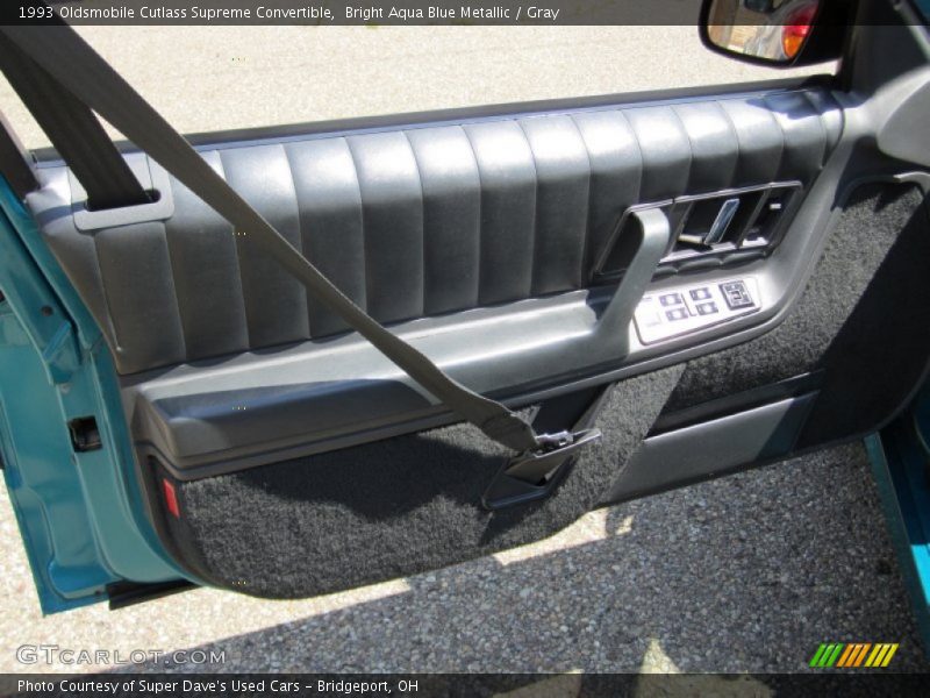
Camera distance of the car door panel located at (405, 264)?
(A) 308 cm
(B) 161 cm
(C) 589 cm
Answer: (B)
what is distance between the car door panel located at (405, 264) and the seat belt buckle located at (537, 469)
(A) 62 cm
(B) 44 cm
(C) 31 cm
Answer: (C)
